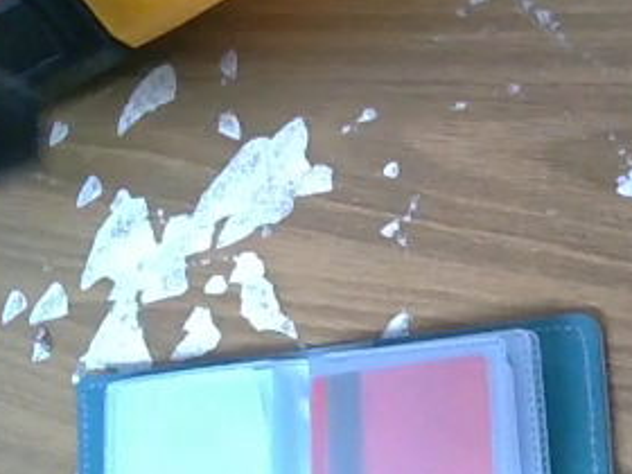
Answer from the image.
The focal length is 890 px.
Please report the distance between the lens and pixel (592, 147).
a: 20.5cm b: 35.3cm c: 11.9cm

a

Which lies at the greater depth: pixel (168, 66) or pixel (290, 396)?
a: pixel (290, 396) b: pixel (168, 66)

b

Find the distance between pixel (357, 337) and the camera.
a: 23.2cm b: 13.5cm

a

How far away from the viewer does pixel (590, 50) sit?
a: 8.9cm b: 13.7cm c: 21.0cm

c

